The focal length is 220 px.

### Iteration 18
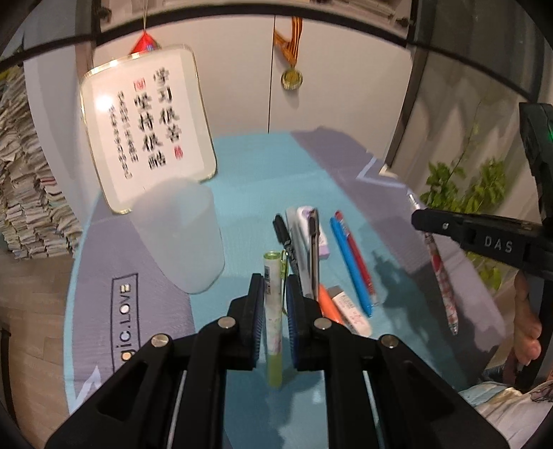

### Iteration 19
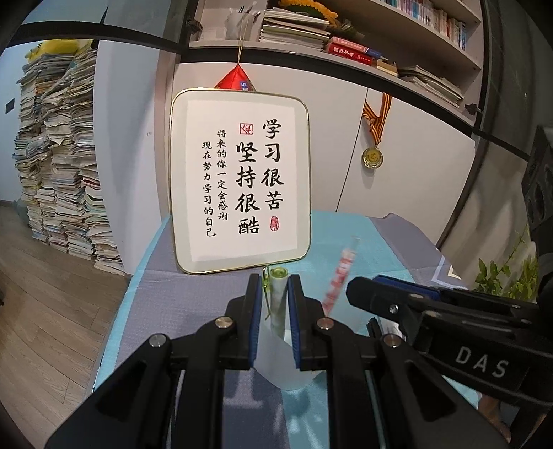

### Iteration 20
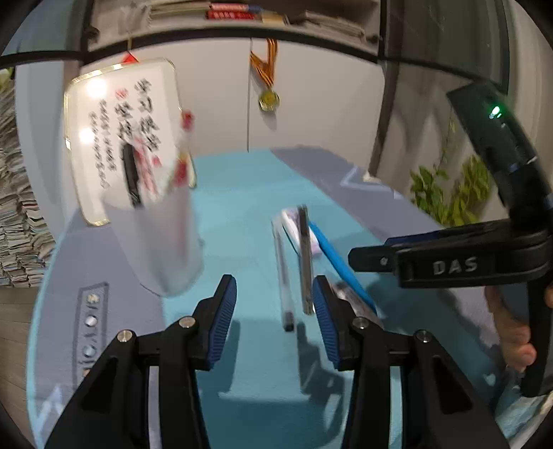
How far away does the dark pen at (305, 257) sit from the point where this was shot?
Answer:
0.203 metres
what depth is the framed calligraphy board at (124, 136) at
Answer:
0.239 metres
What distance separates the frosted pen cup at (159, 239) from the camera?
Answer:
0.136 metres
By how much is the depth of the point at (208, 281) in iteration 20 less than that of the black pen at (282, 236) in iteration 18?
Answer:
0.070 metres
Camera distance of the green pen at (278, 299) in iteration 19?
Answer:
0.113 metres
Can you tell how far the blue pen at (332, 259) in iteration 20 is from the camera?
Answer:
0.215 metres
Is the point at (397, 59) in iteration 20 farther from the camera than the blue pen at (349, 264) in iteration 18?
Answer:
yes
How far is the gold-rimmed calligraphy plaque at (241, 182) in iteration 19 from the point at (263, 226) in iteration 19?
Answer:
0.065 metres
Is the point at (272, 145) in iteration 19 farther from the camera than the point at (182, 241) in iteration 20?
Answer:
yes
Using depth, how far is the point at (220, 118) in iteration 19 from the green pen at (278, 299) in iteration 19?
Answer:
0.229 metres
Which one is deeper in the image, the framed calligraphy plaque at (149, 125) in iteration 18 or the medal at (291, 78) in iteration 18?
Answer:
the medal
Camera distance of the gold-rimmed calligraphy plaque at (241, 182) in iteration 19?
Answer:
0.268 metres
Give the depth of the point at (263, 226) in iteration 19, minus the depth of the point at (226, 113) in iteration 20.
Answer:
-0.271 metres
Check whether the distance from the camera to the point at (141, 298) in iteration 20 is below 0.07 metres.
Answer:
no
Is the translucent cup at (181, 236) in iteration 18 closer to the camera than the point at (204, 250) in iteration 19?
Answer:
yes
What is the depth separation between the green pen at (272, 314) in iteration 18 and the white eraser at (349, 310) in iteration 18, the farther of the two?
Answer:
0.077 metres
